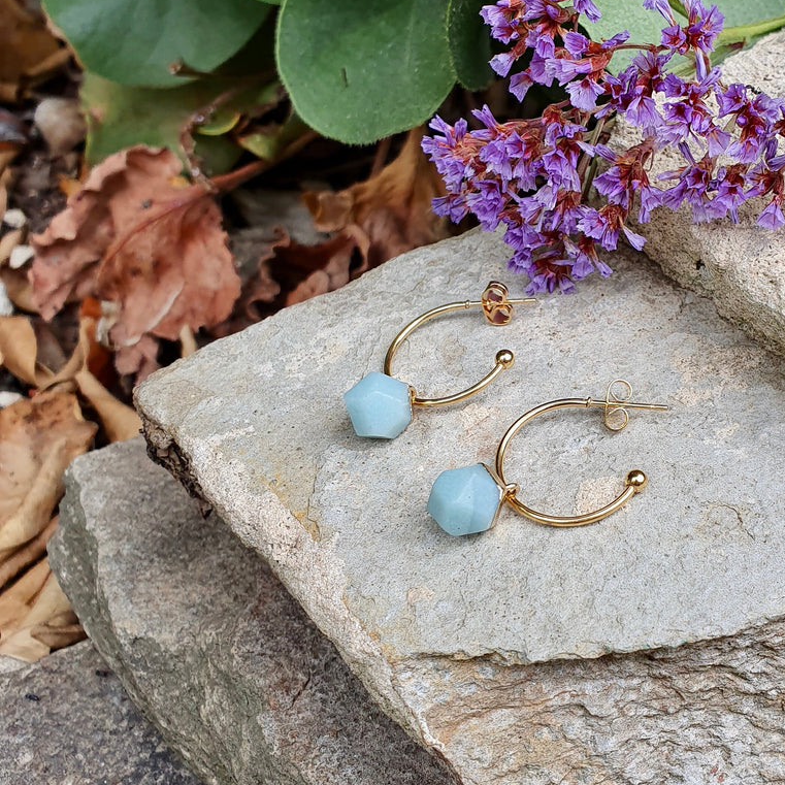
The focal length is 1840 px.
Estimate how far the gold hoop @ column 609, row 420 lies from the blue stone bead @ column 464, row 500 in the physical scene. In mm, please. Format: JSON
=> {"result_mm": 32}
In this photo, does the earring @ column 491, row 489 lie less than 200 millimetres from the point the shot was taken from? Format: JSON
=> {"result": false}
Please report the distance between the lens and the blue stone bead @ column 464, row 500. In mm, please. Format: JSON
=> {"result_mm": 277}
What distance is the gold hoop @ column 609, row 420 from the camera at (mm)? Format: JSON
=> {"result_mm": 297}
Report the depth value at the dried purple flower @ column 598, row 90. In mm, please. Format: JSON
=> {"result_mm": 293}
